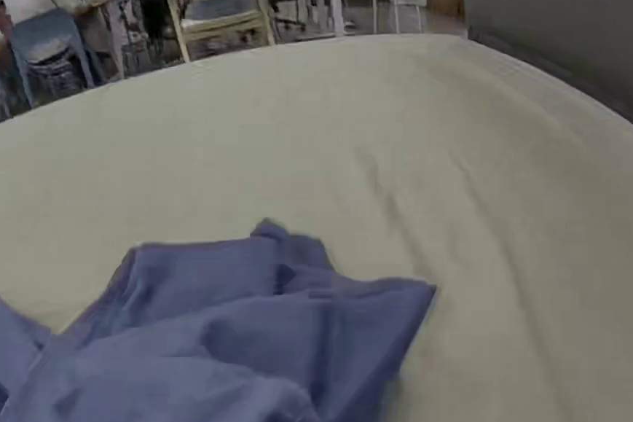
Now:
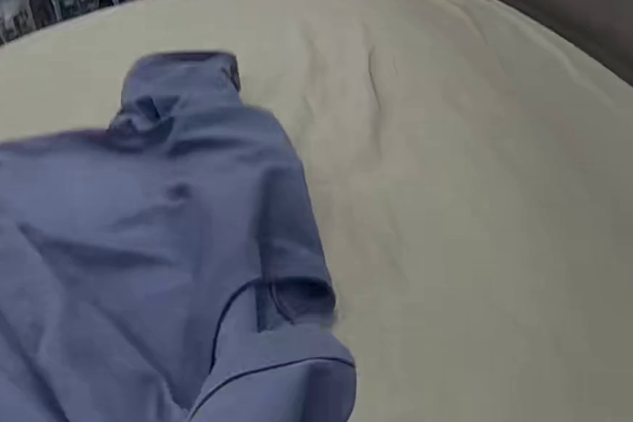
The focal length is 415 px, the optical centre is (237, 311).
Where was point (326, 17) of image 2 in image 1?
[381, 134]
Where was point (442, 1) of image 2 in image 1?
[510, 92]
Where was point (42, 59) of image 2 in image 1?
out of view
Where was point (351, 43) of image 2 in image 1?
[453, 211]
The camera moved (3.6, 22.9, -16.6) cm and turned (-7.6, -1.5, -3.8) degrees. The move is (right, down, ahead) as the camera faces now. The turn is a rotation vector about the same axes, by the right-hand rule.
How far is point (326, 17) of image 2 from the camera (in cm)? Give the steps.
Match in image 1: (381, 134)
Lens distortion: too large to triangulate
Depth: about 52.2 cm
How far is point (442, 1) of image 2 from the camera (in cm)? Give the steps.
Match in image 1: (510, 92)
Lens distortion: too large to triangulate
Depth: about 54.9 cm
